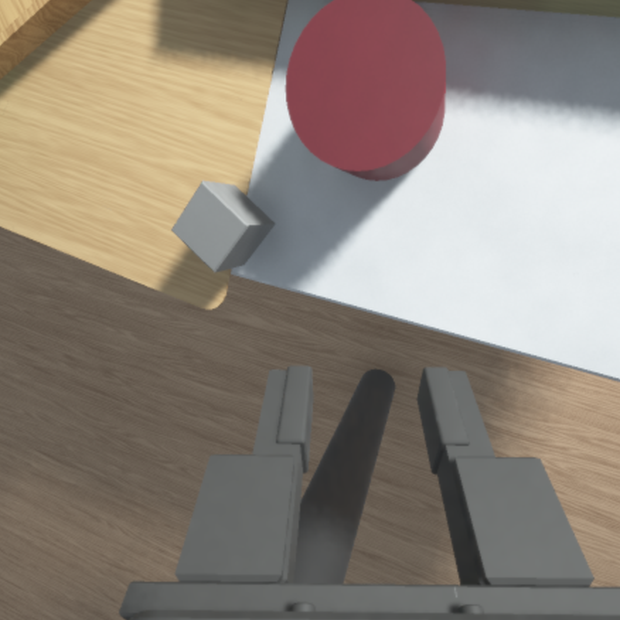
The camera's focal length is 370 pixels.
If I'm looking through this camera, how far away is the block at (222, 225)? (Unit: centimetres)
15.6
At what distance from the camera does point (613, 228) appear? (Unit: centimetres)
13.2
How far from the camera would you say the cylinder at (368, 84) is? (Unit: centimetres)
11.5
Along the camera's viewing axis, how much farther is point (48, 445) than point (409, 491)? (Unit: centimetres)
44.2
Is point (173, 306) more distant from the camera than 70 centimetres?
yep
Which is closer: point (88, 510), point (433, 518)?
point (433, 518)
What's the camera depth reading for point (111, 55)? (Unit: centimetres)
18.4
